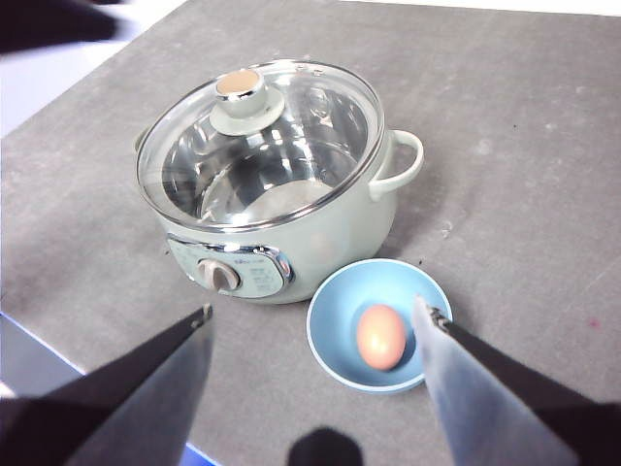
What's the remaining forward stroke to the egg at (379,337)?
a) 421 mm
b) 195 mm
b
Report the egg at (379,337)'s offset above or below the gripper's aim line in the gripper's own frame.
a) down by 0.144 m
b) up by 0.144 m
a
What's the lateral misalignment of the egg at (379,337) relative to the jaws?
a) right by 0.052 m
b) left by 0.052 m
a
